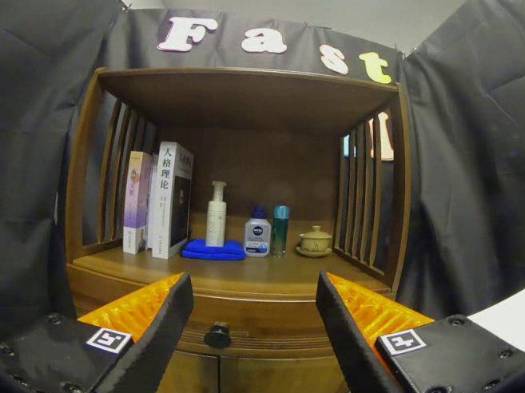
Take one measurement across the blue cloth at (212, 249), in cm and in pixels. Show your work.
Real size ≈ 13.0 cm
Edge pixels: (183, 248), (244, 251)
Size in the image = √((244 - 183)² + (251 - 248)²) = 61 px
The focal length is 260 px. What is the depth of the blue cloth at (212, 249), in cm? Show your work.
Depth = focal length × real size / size in the image = 260 × 13.0 / 61 = 55.4 cm
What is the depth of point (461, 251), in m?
0.794
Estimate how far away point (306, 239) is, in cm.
60.8
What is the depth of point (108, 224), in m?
0.497
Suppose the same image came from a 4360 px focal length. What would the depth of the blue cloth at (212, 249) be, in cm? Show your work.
Depth = focal length × real size / size in the image = 4360 × 13.0 / 61 = 929.2 cm
